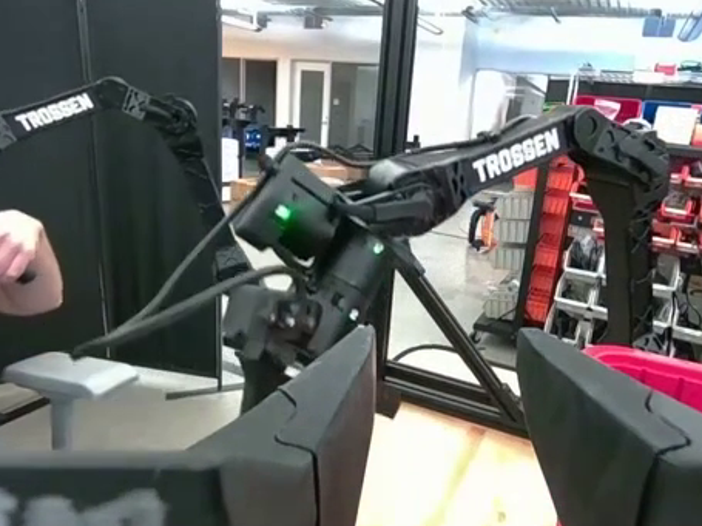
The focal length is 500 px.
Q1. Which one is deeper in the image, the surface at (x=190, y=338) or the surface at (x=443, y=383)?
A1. the surface at (x=190, y=338)

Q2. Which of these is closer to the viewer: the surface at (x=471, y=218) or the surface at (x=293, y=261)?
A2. the surface at (x=293, y=261)

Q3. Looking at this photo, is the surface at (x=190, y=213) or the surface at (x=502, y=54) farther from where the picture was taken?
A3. the surface at (x=502, y=54)

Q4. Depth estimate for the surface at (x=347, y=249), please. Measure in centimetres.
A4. 42 cm

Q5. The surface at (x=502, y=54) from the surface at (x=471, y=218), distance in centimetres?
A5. 171 cm

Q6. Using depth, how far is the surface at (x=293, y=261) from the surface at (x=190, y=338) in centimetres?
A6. 197 cm

